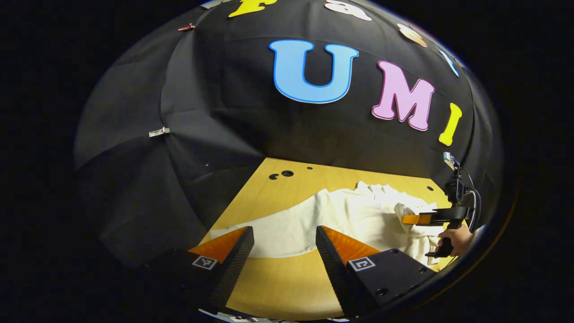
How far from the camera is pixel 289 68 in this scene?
0.41 m

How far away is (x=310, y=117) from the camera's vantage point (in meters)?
0.54

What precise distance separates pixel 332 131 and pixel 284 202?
0.38m

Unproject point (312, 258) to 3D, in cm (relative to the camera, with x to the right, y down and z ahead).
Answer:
(6.0, 24.1, 26.0)

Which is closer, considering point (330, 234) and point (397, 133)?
point (330, 234)

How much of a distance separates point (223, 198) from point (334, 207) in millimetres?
534

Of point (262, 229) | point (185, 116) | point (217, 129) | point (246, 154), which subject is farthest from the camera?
point (246, 154)

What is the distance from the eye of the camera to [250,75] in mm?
441

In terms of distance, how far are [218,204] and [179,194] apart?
219 millimetres

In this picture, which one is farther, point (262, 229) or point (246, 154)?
point (246, 154)

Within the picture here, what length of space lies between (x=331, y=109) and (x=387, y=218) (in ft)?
1.61

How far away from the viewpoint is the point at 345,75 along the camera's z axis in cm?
39.6

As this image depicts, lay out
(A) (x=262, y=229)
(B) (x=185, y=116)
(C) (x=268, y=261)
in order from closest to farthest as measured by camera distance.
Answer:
1. (C) (x=268, y=261)
2. (A) (x=262, y=229)
3. (B) (x=185, y=116)

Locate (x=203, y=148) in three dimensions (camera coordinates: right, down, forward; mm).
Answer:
(-371, -88, 570)

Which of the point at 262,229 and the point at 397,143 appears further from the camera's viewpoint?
the point at 397,143

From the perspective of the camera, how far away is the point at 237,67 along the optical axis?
41.3 cm

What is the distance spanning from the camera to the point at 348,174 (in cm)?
63.4

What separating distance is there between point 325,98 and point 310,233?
510mm

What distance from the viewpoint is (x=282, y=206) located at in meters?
0.43

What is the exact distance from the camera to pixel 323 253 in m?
0.11

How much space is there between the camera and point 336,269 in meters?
0.07

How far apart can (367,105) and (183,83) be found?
0.77 metres

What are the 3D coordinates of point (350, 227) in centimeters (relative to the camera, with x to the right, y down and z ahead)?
(17.4, 18.8, 32.4)
